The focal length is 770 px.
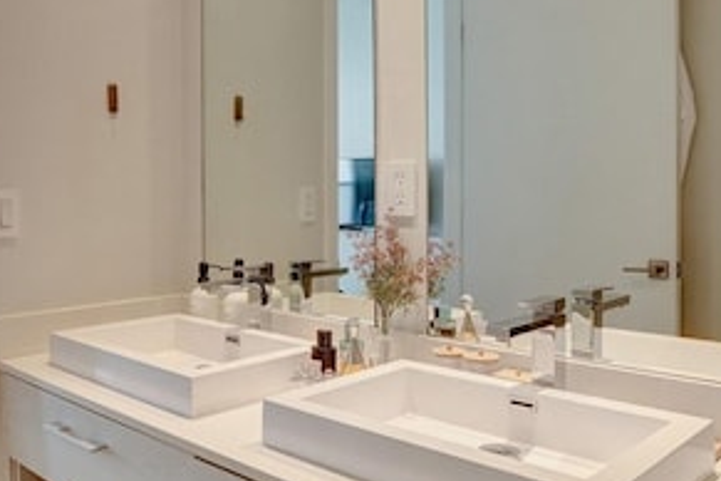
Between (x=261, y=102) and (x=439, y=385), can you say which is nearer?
(x=439, y=385)

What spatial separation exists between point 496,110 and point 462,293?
409mm

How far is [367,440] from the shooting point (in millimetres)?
1184

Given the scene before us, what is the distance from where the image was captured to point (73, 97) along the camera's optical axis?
77.0 inches

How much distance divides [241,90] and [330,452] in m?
1.22

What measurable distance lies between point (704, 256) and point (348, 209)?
2.61ft

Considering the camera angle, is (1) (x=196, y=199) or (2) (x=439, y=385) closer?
(2) (x=439, y=385)

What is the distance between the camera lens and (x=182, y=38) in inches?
87.1

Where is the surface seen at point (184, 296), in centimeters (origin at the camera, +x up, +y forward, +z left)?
(-16, 228, 53)

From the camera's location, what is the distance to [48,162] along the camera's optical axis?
1919mm

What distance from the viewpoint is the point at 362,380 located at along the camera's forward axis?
4.81 ft

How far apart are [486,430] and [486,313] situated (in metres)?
0.33

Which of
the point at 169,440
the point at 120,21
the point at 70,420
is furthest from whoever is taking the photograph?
the point at 120,21

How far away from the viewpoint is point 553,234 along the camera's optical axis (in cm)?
168

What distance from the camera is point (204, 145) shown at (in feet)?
7.20

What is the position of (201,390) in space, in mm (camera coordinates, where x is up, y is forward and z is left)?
(-284, 1479, 307)

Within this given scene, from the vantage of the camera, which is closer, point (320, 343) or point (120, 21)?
point (320, 343)

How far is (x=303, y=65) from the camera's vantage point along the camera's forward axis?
2.04 m

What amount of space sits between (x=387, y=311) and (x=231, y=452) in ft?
1.76

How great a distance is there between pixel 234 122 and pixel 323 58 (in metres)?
0.34

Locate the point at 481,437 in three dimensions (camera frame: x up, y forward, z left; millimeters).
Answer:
(-346, 1475, -206)

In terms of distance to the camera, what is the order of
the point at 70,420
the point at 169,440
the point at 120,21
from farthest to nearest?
the point at 120,21 → the point at 70,420 → the point at 169,440

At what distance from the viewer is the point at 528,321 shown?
1.51 metres
